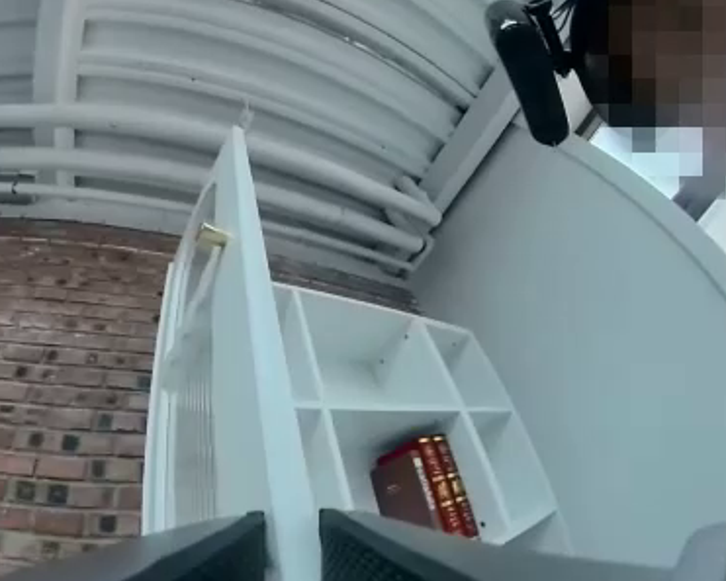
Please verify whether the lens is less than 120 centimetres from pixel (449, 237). Nope.
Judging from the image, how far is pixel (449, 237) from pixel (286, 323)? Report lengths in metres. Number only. 1.234
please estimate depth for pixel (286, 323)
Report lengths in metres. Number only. 0.681
